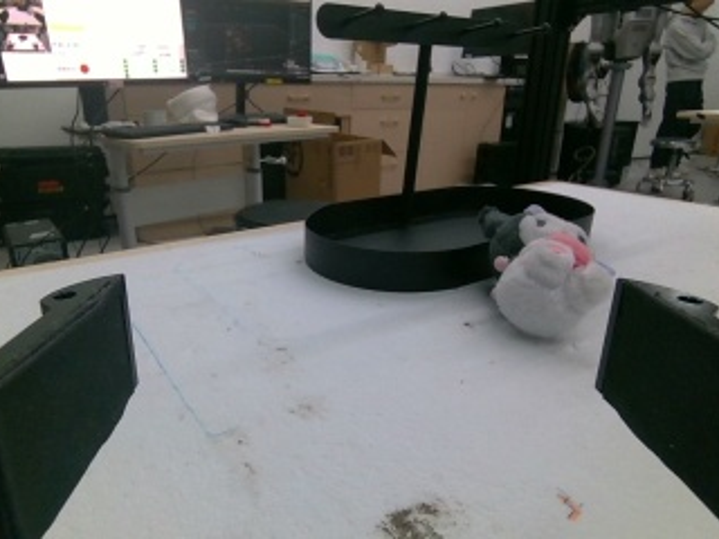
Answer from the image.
**Question:** Quick check: width of the plush toy at pixel x=553, y=284 in m? A rough figure will do.
**Answer:** 0.05

**Question:** What depth would a depth sensor at the camera report for the plush toy at pixel x=553, y=284 in m? A rough figure will do.
**Answer:** 0.25

